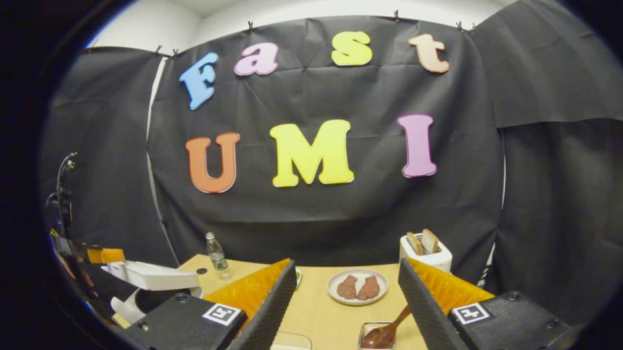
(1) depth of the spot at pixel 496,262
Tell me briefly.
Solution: The range from the camera to the spot at pixel 496,262 is 64.9 centimeters.
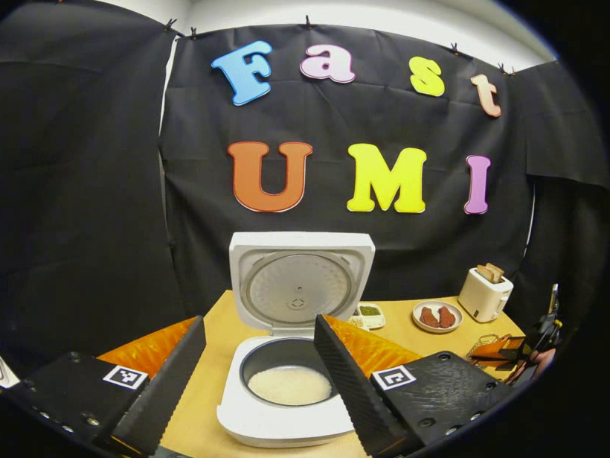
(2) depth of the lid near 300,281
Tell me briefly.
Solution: The range from the camera to the lid near 300,281 is 38.9 centimeters.
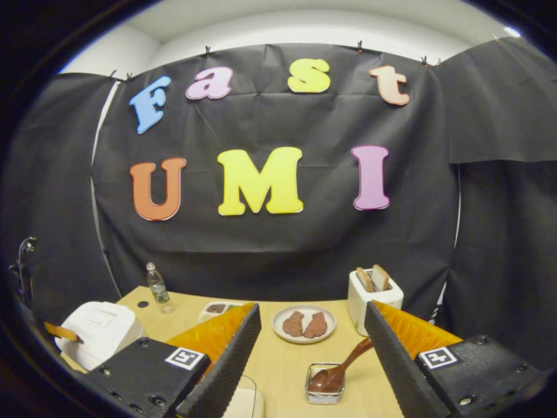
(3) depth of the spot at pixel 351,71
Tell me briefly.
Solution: The range from the camera to the spot at pixel 351,71 is 81.4 centimeters.
